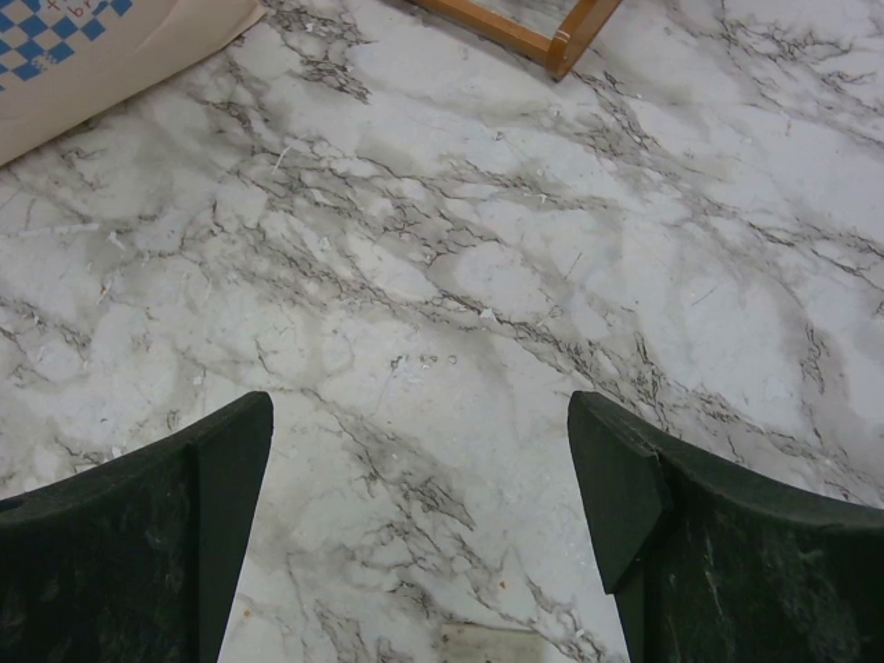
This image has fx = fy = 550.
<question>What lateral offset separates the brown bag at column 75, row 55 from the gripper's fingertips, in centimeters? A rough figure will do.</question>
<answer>22 cm left</answer>
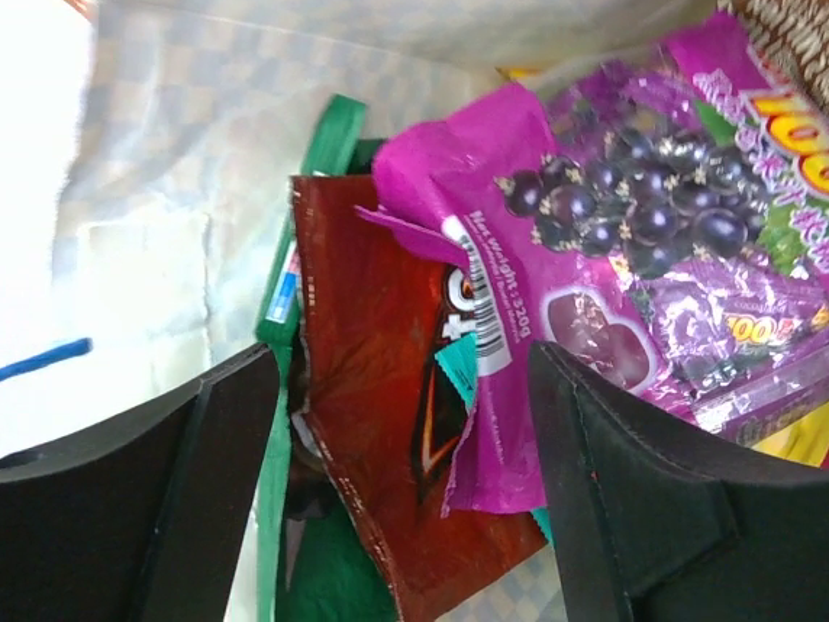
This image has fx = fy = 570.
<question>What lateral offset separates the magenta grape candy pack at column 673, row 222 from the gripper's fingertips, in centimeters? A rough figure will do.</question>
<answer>8 cm right</answer>
